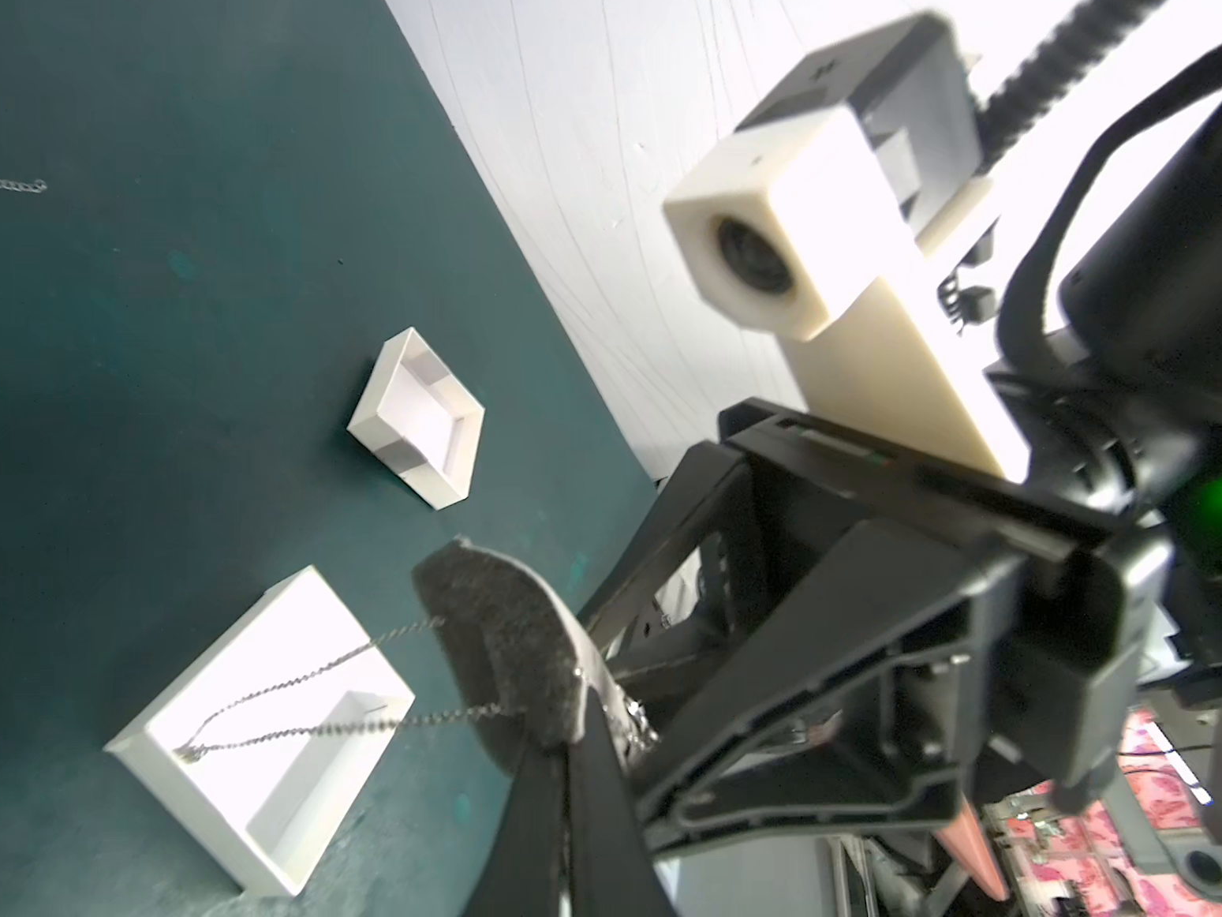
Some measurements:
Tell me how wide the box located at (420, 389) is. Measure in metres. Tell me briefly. Looks like 0.08 meters.
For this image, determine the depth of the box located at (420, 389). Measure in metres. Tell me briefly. About 0.35 meters from the camera.
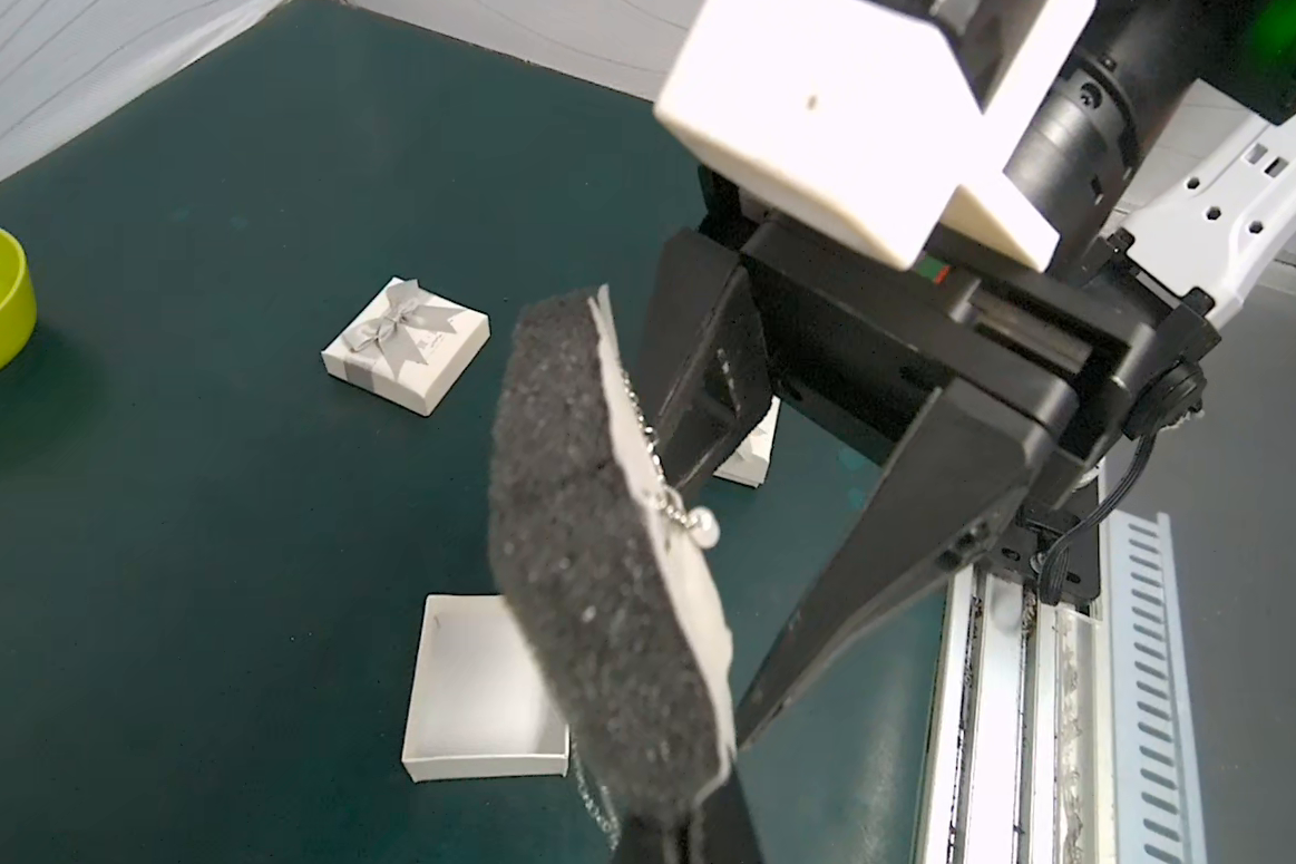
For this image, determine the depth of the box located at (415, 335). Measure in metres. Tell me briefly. About 0.48 meters from the camera.
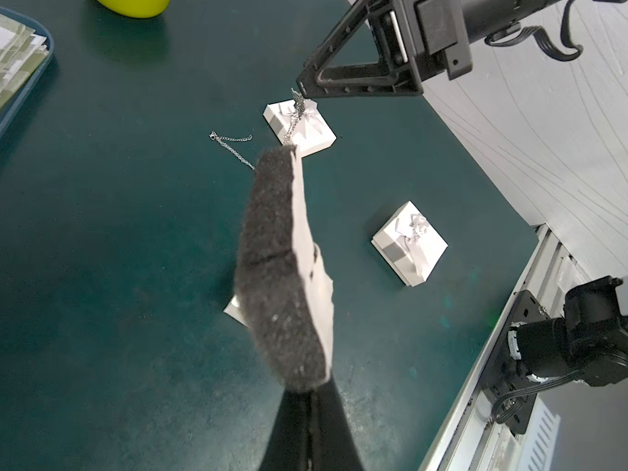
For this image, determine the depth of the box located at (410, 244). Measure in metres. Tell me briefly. About 0.39 meters from the camera.
